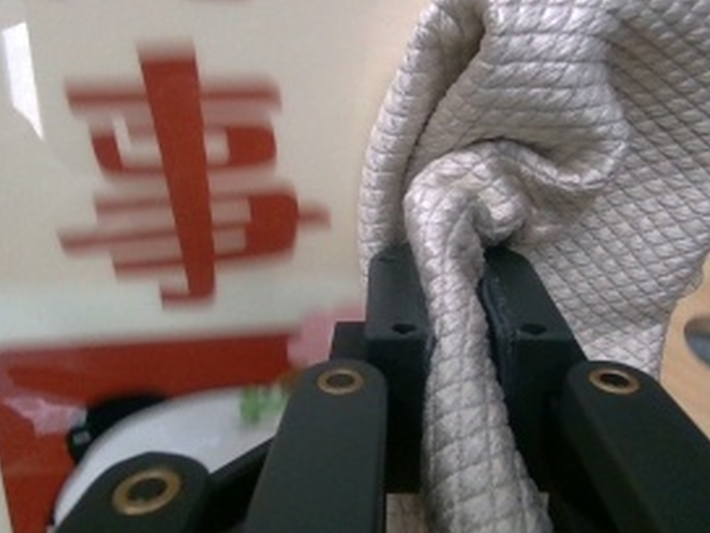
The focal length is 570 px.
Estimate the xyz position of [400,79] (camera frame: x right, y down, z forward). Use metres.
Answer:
(0.007, -0.029, 0.087)

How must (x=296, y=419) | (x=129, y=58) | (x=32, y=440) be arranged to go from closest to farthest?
1. (x=296, y=419)
2. (x=129, y=58)
3. (x=32, y=440)

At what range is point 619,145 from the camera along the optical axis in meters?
0.090

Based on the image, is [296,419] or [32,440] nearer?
[296,419]

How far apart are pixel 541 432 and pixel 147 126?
0.081 metres

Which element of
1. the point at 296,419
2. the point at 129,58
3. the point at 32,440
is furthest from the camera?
the point at 32,440

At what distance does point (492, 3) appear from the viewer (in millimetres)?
78

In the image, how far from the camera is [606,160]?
9.1 cm

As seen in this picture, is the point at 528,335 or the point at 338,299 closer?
the point at 528,335

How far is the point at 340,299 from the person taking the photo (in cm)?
10.8

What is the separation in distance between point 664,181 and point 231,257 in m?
0.082

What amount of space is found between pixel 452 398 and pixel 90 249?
7.3cm

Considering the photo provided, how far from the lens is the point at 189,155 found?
10.4cm

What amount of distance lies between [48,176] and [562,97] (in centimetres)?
8.7

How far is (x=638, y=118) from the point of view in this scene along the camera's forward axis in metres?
0.092

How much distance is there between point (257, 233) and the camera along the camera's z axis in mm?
114

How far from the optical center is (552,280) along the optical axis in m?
0.114

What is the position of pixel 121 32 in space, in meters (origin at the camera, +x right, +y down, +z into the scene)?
(-0.037, -0.037, 0.093)

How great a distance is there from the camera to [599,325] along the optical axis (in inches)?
4.59

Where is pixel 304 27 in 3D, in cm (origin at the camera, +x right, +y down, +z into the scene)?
(-0.9, -4.1, 9.9)

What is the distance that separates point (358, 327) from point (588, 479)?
0.041m

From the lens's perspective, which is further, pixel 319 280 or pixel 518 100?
pixel 319 280
